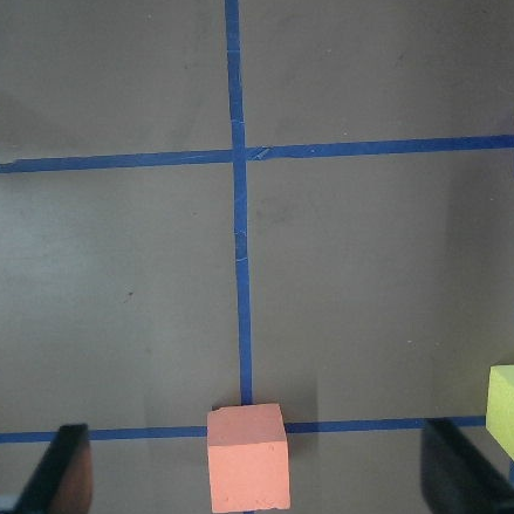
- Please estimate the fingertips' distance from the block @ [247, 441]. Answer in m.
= 0.269
